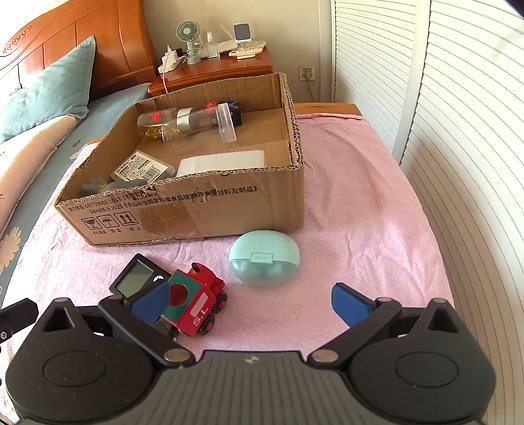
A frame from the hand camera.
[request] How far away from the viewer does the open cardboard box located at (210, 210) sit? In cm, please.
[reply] 20.8 cm
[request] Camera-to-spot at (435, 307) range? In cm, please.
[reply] 7.2 cm
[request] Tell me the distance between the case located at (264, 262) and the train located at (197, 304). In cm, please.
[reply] 6.5 cm
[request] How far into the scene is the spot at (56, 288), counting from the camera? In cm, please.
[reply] 21.8 cm
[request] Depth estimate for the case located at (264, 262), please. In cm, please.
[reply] 19.8 cm
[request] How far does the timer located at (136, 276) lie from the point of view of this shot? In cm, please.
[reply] 21.4 cm
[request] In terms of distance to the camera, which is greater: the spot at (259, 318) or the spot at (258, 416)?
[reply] the spot at (259, 318)
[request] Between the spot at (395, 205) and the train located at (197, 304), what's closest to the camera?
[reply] the train located at (197, 304)
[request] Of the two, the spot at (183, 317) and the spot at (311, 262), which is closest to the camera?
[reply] the spot at (183, 317)
